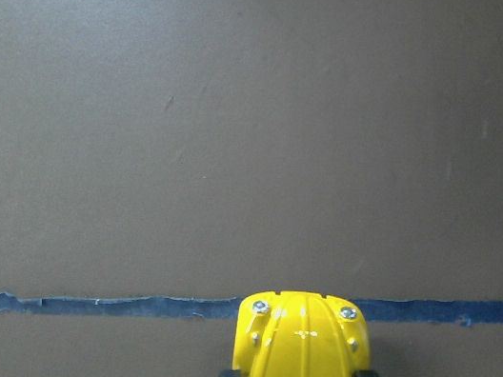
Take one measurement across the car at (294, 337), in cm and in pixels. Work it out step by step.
Real size ≈ 4.7 cm
Edges: (235, 337), (368, 337)
Size in the image = 368 − 235 = 133 px
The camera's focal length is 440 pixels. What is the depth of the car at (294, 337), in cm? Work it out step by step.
Distance from the camera = focal length × real size / size in the image = 440 × 4.7 / 133 = 15.5 cm
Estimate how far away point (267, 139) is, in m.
0.24
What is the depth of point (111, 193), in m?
0.23
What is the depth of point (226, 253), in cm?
21.8
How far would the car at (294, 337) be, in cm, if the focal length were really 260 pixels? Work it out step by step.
Distance from the camera = focal length × real size / size in the image = 260 × 4.7 / 133 = 9.2 cm
